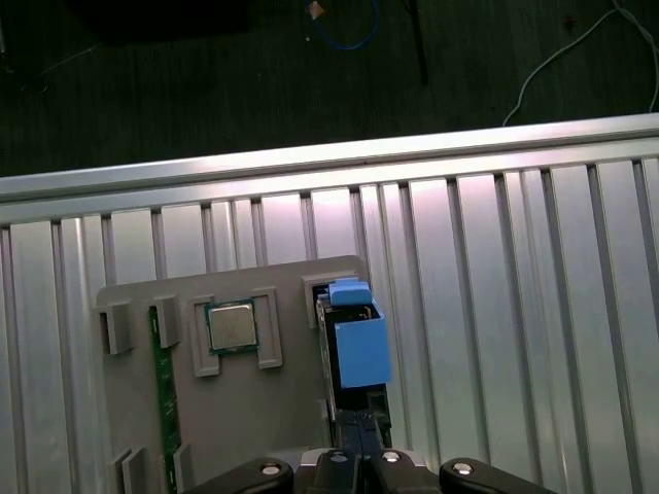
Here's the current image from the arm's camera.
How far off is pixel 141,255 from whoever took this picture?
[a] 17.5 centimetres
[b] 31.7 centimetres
b
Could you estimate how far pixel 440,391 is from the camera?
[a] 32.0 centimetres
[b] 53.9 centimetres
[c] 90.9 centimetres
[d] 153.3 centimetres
a
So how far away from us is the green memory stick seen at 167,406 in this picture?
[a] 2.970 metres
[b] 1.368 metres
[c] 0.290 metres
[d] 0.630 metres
c
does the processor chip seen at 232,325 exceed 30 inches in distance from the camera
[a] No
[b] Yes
a
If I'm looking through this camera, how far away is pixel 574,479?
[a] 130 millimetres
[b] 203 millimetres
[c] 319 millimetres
c
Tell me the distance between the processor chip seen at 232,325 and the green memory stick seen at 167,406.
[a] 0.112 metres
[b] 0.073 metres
b
